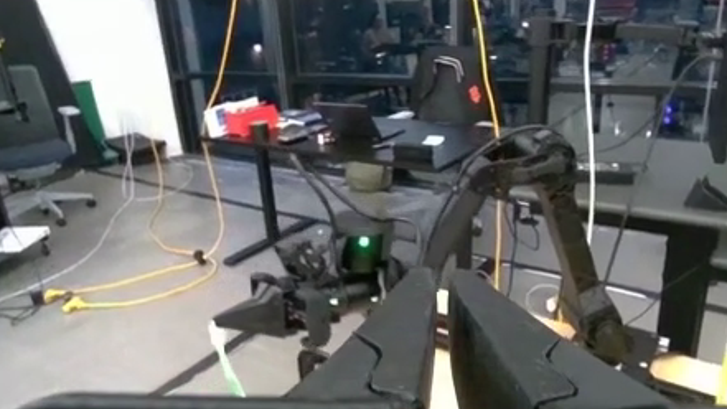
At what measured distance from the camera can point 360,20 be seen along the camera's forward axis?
13.416 feet

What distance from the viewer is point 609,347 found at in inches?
29.16

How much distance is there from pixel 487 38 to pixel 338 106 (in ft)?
5.276

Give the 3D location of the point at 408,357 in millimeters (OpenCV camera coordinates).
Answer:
(6, 19, 68)

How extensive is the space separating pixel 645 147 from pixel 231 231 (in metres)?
2.809

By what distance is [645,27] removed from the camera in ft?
3.791

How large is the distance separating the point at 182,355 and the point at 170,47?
3.712m

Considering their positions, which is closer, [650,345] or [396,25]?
[650,345]

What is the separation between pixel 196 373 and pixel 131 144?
3482mm

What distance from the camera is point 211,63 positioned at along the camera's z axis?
5011mm

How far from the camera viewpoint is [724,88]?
98.9cm

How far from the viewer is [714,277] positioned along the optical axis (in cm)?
103.4

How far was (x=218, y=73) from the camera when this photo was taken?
16.359ft

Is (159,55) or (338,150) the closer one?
(338,150)

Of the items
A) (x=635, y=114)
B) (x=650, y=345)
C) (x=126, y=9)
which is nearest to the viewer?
(x=650, y=345)

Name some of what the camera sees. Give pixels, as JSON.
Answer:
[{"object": "thin white-and-green toothbrush", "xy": [229, 363]}]

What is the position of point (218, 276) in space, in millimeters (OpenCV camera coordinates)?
(-817, 405, 3064)

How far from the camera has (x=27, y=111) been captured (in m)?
3.590
